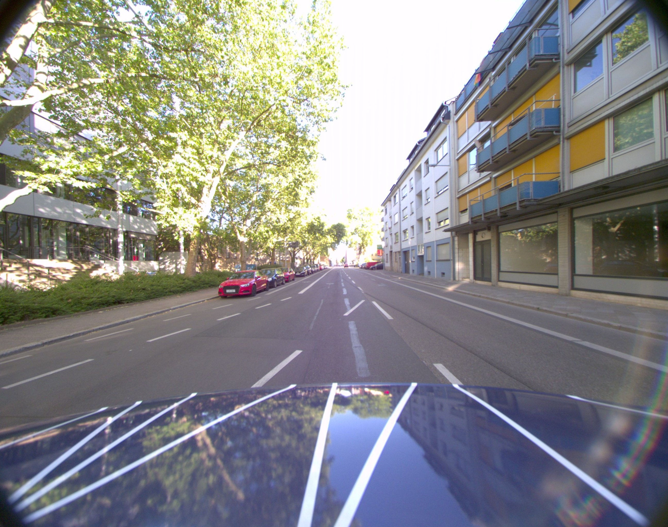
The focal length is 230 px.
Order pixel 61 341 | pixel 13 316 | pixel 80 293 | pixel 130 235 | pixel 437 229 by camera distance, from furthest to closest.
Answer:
pixel 130 235 > pixel 437 229 > pixel 80 293 > pixel 13 316 > pixel 61 341

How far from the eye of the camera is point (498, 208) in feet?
34.3

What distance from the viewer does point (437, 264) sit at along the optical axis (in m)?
20.7

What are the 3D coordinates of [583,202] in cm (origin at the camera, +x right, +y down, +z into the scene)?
(872, -224, 825)

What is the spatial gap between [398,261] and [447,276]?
16012mm

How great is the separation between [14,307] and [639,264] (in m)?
26.0

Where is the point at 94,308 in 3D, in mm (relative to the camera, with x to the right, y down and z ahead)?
(-8576, 1515, 8362)

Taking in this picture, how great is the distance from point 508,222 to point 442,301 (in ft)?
18.5

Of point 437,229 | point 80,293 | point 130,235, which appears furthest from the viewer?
point 130,235

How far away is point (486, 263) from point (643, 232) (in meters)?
7.98

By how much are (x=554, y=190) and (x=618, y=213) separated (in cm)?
217

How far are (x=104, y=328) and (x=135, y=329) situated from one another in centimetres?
79

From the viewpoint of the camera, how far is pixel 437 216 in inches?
811

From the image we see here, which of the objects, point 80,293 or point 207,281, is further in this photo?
point 207,281

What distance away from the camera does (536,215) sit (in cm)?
1006

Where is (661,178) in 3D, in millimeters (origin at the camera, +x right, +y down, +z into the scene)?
(8226, -2211, 5923)

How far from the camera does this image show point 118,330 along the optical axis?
7062 mm

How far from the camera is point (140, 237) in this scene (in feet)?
84.2

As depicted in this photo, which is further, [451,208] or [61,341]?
[451,208]

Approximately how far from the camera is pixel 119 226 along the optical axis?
75.6ft

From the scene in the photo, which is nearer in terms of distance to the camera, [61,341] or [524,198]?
[61,341]

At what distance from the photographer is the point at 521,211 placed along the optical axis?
932 cm

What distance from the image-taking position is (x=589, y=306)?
301 inches
